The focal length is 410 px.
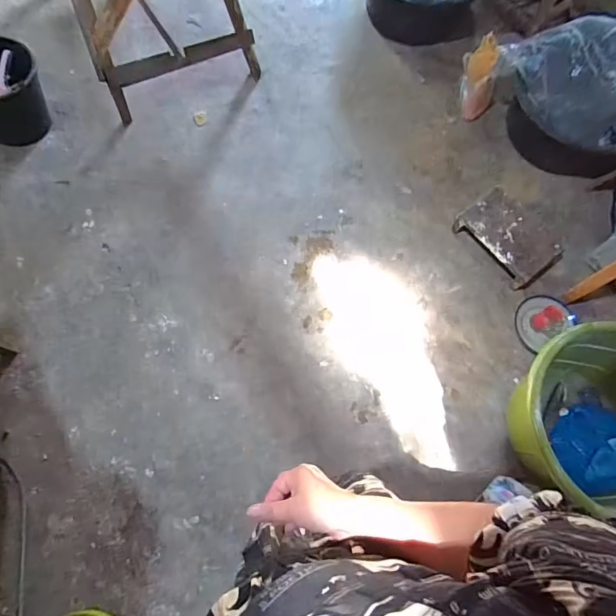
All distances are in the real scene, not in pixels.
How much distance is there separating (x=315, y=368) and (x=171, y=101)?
1.177 m

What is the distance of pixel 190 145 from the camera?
1589mm

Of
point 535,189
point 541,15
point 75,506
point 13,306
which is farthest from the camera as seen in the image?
point 541,15

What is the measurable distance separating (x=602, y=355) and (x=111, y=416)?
56.29 inches

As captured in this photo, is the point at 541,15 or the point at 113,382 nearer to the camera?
the point at 113,382

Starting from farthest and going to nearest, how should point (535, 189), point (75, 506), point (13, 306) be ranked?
point (535, 189), point (13, 306), point (75, 506)

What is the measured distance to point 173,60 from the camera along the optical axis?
4.837 ft

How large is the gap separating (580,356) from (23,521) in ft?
5.338

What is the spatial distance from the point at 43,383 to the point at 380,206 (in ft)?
4.170

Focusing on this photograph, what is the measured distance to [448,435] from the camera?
4.122 ft

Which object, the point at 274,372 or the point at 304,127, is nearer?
the point at 274,372

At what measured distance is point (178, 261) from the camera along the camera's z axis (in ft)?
4.682

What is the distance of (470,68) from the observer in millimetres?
1496

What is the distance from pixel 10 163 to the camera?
1551 millimetres

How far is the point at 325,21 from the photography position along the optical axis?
1.789 m

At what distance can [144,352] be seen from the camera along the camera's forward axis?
1307 mm

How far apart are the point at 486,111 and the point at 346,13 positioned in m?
0.787

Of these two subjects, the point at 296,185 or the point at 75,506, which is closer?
the point at 75,506

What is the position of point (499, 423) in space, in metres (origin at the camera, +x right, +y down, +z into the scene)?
(0.586, 0.353, 1.268)

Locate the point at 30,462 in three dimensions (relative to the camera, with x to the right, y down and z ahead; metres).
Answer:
(-0.808, 0.449, 1.206)

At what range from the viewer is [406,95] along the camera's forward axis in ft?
5.309

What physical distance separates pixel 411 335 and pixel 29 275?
1284 mm

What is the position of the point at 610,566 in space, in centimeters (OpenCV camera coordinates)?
(15.8, 13.5, 21.7)
